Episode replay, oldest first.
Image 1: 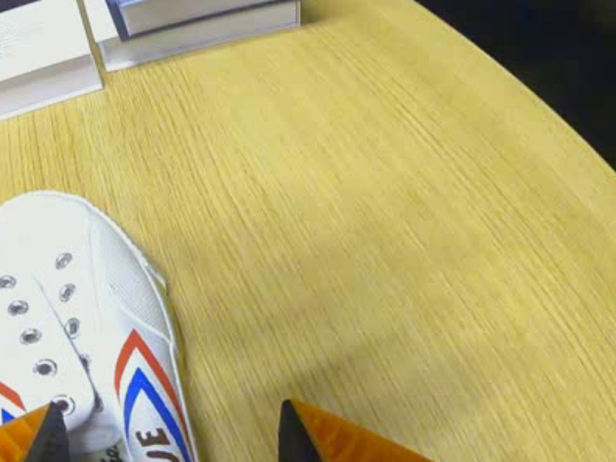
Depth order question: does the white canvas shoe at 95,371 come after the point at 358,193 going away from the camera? no
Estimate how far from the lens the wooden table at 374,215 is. The wooden table at 374,215 lies at roughly 26.2 cm from the camera.
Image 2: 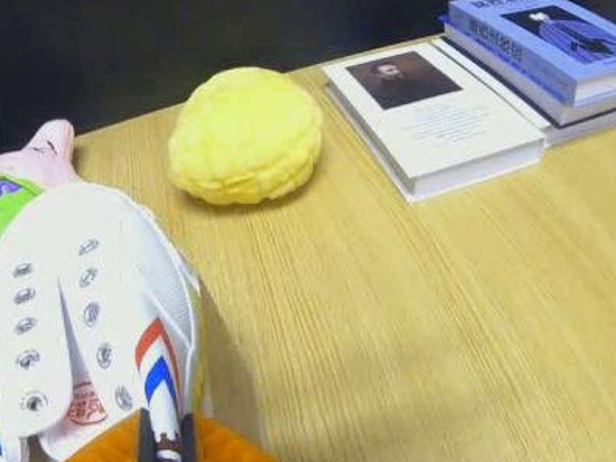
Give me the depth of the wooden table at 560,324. The camera is separated from the wooden table at 560,324 by 36.4 cm.
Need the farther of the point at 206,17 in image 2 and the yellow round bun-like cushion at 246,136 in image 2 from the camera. Of the point at 206,17 in image 2 and the yellow round bun-like cushion at 246,136 in image 2, the one with the larger depth is the point at 206,17 in image 2.
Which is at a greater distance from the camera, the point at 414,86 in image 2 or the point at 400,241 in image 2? Of the point at 414,86 in image 2 and the point at 400,241 in image 2, the more remote from the camera is the point at 414,86 in image 2.
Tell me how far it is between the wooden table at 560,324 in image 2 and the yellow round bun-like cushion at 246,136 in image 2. The wooden table at 560,324 in image 2 and the yellow round bun-like cushion at 246,136 in image 2 sit about 32.6 cm from each other.
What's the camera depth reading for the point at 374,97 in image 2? Relative to the camera, the point at 374,97 in image 2 sits at a depth of 58.4 cm.
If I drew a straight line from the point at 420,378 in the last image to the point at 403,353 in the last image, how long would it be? The estimated distance from the point at 403,353 in the last image to the point at 420,378 in the last image is 2.7 cm.
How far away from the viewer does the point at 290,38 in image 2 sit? Seen from the camera, the point at 290,38 in image 2 lies at a depth of 75.6 cm.
